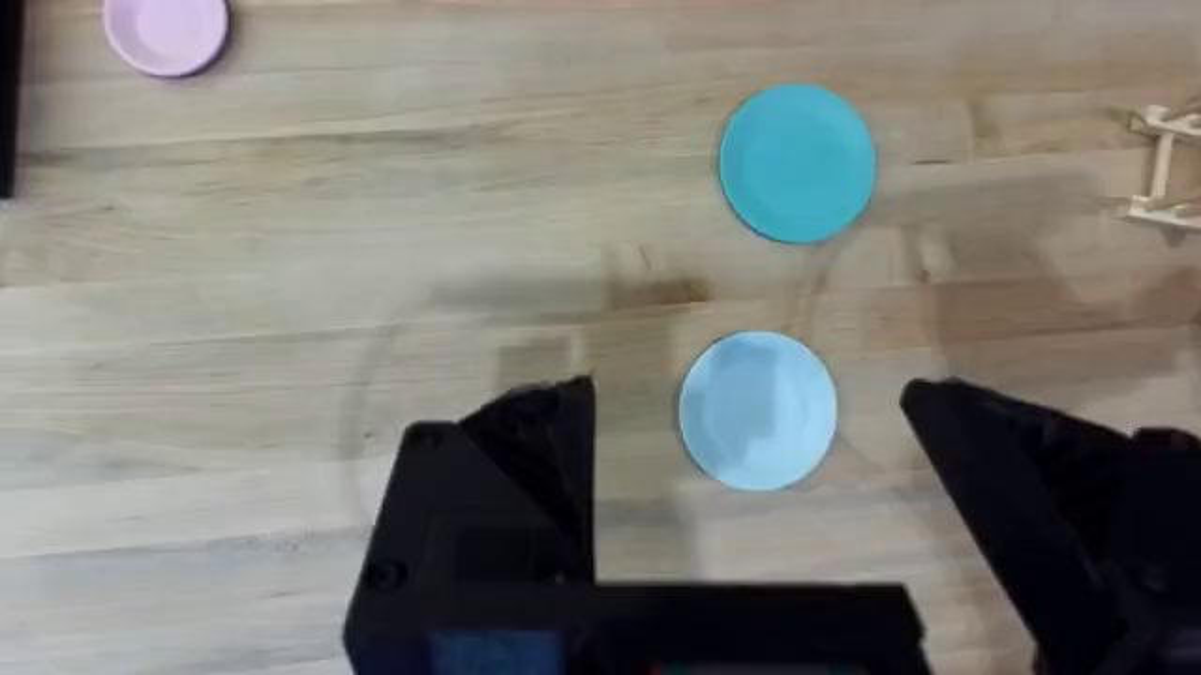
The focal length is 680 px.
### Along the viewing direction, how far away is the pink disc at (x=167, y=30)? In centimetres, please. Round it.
I'd say 47 centimetres.

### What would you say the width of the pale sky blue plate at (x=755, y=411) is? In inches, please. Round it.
Approximately 5 inches.

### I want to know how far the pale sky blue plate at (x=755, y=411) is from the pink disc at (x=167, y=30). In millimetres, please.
Straight line: 488 millimetres.

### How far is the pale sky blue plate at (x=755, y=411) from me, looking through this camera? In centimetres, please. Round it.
It's about 49 centimetres away.

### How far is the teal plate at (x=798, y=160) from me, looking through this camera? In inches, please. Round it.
Close to 20 inches.

